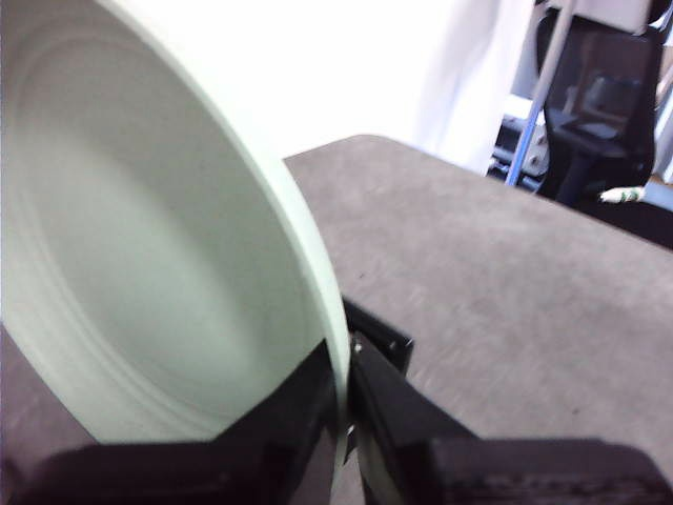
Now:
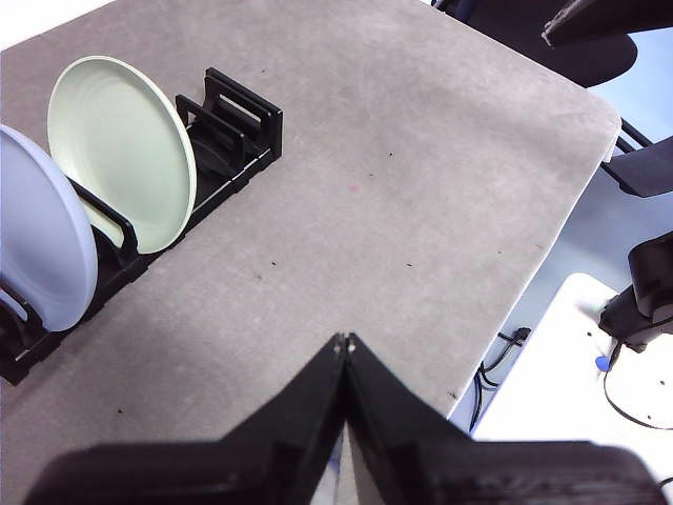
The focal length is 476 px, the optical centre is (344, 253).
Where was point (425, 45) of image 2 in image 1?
[569, 249]
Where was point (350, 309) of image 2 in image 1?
out of view
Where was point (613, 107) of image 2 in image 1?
out of view
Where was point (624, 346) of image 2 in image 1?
out of view
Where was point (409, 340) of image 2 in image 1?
out of view
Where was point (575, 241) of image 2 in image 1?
out of view
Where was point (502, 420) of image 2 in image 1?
out of view
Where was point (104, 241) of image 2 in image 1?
out of view
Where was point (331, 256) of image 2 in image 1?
out of view
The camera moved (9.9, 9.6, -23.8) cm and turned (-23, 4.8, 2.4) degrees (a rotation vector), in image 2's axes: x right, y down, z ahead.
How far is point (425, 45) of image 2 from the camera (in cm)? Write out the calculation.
Same point in image 1: (569, 249)
Lens distortion: small
With the camera's turn undone = (569, 249) rotated by (23, -4.8, -2.4) degrees = (535, 41)
Disparity in x = 535 - 425 = 110 px
Pixels from centre = 535 - 344 = 191 px
Depth = (focal length * move right - pixels from centre * move ahead) / disparity = (476 * 9.9 - 191 * (-23.8)) / 110 = (4712.4 - (-4545.8)) / 110 = 9258.2 / 110 = 84.2 cm
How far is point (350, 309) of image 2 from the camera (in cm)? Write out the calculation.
Same point in image 1: out of view, so can't triangulate
Depth by eye: about 54.1 cm
